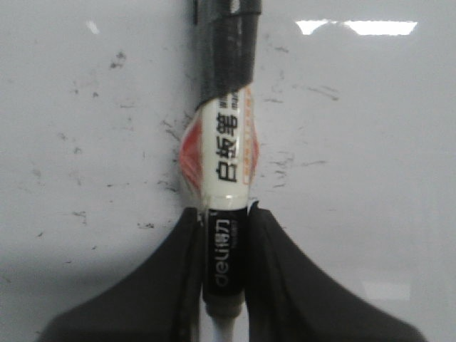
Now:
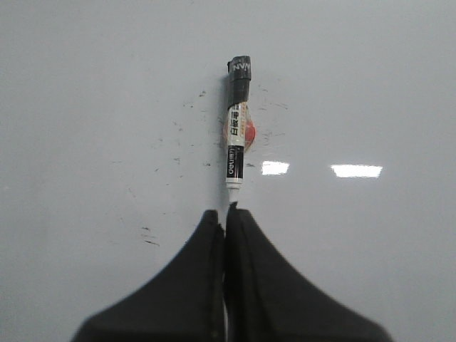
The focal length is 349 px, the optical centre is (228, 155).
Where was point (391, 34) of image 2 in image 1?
out of view
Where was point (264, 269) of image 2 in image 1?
on the gripper
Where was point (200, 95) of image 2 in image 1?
[113, 64]
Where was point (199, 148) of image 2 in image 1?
[125, 192]
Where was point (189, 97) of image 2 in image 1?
[86, 70]
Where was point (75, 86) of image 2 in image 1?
out of view
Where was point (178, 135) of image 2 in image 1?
[74, 164]
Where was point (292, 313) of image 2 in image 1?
on the gripper
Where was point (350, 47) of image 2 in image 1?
out of view
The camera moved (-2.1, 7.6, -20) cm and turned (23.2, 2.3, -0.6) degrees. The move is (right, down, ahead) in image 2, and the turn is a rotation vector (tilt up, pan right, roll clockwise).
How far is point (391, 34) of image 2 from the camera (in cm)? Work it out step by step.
In image 1: out of view, so can't triangulate
Depth ~ 33.3 cm
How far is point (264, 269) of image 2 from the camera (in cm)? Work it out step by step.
In image 1: it moves with the camera, so can't triangulate
Depth ~ 7.8 cm
